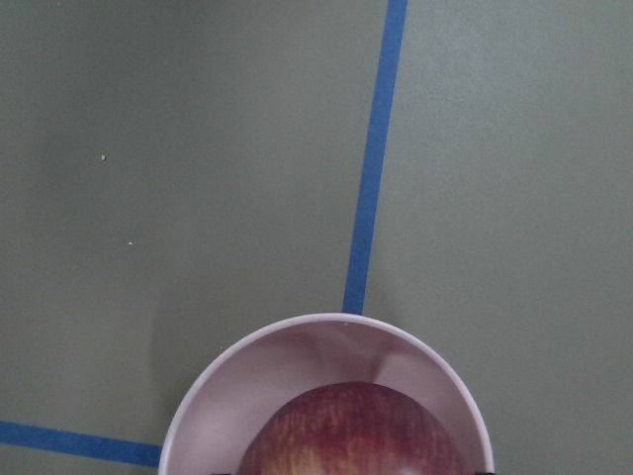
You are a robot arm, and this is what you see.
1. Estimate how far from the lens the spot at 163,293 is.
Roughly 21.8 cm from the viewpoint.
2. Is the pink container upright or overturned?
Upright
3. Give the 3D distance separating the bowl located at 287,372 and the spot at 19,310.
Around 12.9 cm, point to point.
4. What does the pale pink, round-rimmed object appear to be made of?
It appears to be made of smooth plastic.
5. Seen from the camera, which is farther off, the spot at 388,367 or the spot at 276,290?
The spot at 276,290, it's more distant.
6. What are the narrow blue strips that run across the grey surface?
Lines of blue tape or paint
